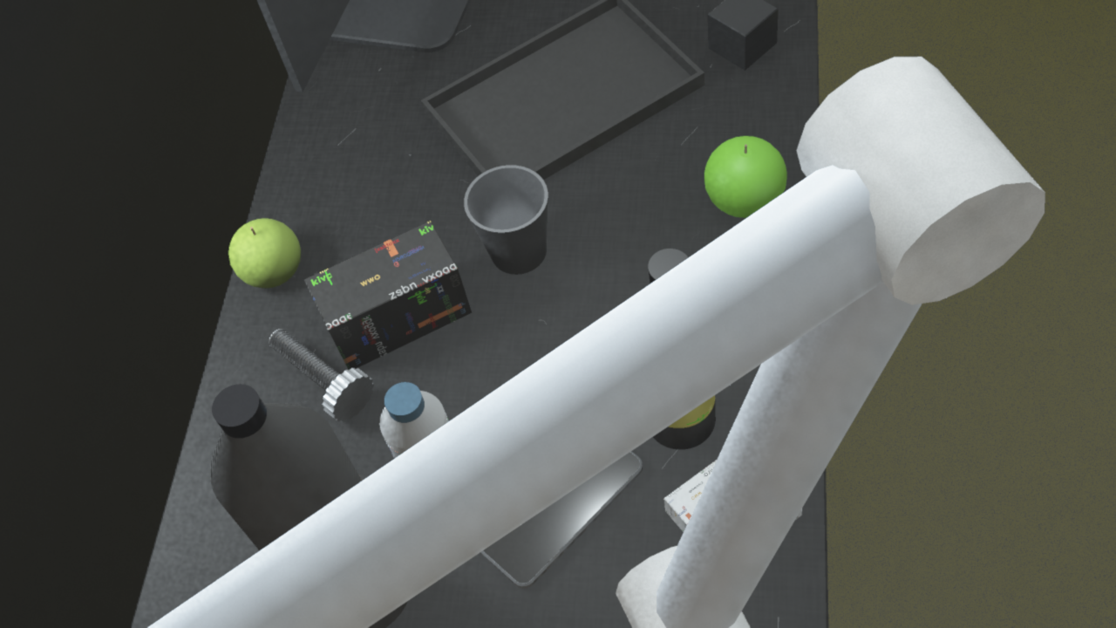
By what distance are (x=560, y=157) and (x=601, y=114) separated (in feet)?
0.257

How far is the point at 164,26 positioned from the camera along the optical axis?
1512 millimetres

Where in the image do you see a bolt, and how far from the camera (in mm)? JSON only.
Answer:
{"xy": [337, 387], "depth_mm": 1088}

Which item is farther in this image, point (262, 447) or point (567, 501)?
point (567, 501)

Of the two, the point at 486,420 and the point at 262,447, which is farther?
the point at 262,447

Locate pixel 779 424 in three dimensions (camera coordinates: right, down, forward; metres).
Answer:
(0.103, 0.051, 0.585)

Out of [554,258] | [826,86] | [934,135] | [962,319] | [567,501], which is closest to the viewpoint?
[934,135]

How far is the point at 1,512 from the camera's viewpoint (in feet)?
3.935

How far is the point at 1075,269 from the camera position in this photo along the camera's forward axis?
211.5cm

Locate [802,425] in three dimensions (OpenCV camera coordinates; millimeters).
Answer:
(113, 51, 578)

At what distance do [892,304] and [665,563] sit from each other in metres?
0.313

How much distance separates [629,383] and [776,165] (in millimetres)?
711

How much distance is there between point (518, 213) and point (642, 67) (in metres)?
0.234

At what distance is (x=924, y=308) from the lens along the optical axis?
210.8 cm

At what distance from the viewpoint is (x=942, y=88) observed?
0.479 meters

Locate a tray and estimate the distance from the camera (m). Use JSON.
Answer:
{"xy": [564, 92], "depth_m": 1.305}

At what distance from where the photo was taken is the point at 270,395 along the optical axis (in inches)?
45.21

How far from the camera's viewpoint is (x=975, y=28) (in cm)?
243.3

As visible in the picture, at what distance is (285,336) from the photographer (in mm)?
1145
